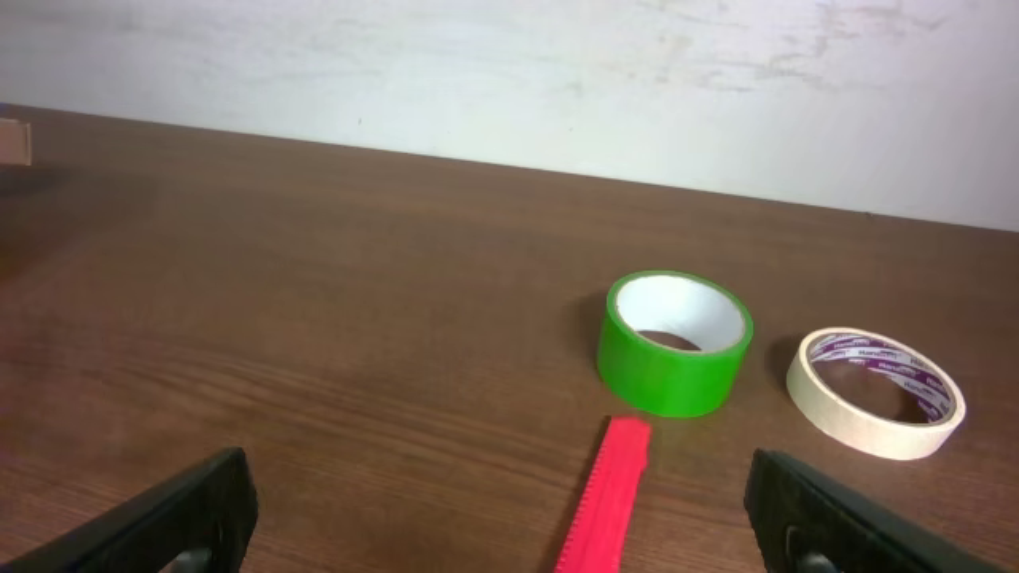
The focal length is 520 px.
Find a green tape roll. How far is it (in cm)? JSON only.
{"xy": [674, 382], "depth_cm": 30.2}
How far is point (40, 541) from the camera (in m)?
0.242
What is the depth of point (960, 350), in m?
0.379
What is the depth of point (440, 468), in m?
0.283
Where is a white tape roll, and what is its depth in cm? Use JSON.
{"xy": [897, 440], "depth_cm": 28.8}
